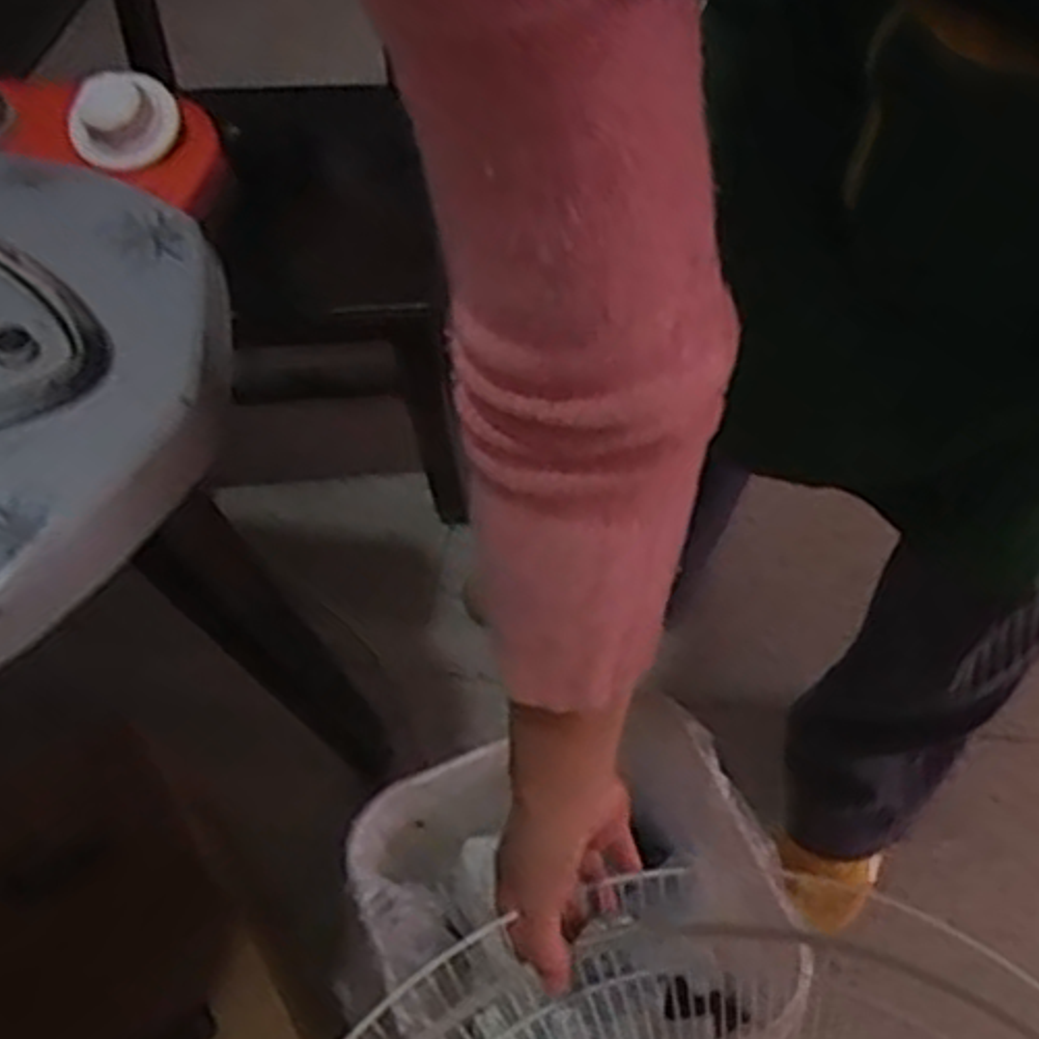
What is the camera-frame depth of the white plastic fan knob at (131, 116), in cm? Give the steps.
Edge pixels: (66, 123), (182, 123)
Real span across the line of sight: about 5.4 cm
Apparent span = 182 - 66 = 116 px
Focal length: about 1170 px
Depth = focal length * real span / apparent span = 1170 * 5.4 / 116 = 54.5 cm
